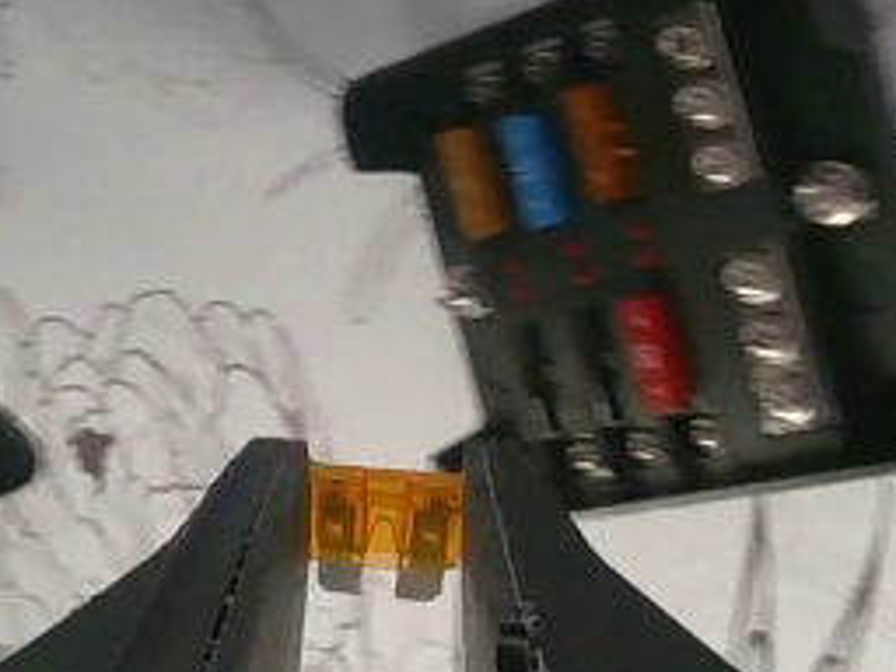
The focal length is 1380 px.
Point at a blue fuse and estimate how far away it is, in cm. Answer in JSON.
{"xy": [533, 145], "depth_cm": 23.0}
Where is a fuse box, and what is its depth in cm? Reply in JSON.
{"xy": [694, 302], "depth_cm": 22.6}
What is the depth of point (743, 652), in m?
0.258
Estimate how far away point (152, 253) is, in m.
0.328
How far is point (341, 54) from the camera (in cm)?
28.9
